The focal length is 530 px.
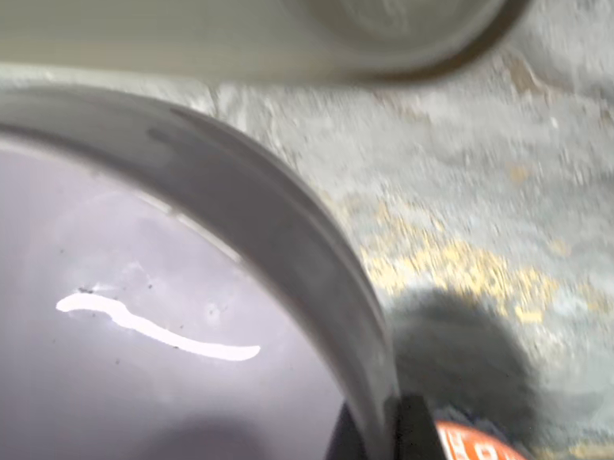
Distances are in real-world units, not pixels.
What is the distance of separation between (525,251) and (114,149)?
219 millimetres

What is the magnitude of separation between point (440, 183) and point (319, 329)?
0.623ft

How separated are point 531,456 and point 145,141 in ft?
0.868

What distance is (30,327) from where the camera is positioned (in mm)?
135

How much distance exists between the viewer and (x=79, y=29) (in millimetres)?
285

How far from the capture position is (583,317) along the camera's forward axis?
25.1 centimetres

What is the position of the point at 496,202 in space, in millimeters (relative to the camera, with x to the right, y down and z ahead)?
(91, -13, 249)

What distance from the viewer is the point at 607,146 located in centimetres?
22.8

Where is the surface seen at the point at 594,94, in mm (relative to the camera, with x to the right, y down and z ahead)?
(133, -58, 224)

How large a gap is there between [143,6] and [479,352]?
0.236 meters

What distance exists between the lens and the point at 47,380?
13.8cm

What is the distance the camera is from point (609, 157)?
0.229m

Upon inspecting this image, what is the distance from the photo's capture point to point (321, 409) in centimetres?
12.3

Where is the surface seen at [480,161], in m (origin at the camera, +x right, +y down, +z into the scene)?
(0.084, -0.031, 0.246)

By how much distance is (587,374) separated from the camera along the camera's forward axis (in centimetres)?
25.7

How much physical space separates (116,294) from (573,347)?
21.4 cm

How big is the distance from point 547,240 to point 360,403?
199 mm

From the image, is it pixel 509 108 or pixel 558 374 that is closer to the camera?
pixel 509 108

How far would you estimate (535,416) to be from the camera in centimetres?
27.0
